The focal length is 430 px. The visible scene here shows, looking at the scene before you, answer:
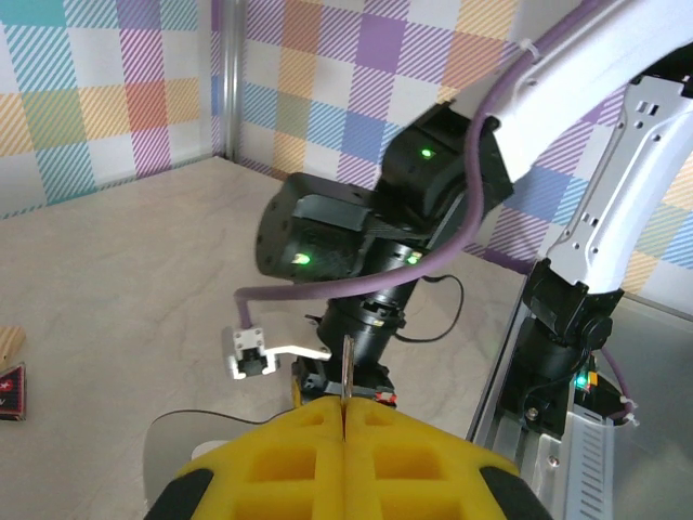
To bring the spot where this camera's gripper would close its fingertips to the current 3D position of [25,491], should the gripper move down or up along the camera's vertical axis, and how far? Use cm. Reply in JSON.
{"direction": "down", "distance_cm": 14.1}

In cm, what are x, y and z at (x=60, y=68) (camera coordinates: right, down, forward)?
(-43.6, -30.0, 65.4)

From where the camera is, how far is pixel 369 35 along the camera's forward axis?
78.5 cm

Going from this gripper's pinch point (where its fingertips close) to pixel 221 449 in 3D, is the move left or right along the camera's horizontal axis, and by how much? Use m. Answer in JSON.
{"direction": "left", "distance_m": 0.020}

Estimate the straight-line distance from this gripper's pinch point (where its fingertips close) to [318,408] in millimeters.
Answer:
12

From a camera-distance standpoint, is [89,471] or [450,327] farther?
[450,327]

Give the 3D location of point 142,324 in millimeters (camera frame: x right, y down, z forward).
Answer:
(-231, 73, 492)

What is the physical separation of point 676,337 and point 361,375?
1.921ft

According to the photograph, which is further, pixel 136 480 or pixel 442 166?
pixel 136 480

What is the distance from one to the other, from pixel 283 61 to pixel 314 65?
78mm

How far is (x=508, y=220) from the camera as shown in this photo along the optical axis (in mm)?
786

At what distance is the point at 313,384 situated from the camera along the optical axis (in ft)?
1.050

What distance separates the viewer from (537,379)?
0.489 meters

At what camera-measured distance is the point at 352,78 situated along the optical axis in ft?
2.736

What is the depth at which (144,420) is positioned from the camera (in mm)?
388

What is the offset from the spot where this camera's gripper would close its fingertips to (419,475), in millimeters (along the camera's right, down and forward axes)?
(13, 1, -21)

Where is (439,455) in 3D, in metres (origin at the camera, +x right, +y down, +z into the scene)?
(0.016, 0.031, 0.068)

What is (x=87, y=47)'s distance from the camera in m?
0.677

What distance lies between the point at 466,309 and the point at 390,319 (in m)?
0.337

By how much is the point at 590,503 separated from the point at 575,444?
0.210 ft

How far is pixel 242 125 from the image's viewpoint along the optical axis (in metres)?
1.010

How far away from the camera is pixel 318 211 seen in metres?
0.261

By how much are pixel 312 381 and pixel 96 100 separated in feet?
2.208

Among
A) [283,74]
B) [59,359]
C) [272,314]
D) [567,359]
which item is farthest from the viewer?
[283,74]

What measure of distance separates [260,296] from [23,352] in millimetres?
324

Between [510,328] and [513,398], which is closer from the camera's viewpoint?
[513,398]

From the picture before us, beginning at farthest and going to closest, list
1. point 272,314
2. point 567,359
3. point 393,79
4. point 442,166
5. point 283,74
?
point 283,74 > point 393,79 > point 567,359 > point 272,314 > point 442,166
